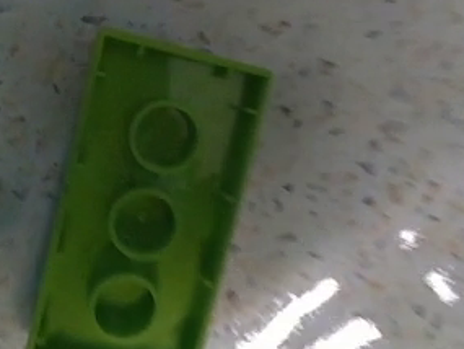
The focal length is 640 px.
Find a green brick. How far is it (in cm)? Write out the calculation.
Position in the image: (171, 118)
Edge pixels: (61, 201), (230, 242)
Size in pixels = sqrt((230 - 61)^2 + (242 - 201)^2) = 174 px
True size: about 3.1 cm
Distance from the camera = focal length * true size / size in pixels = 640 * 3.1 / 174 = 11.4 cm
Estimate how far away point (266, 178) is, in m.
0.13
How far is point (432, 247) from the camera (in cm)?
13.7
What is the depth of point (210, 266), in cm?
11.6
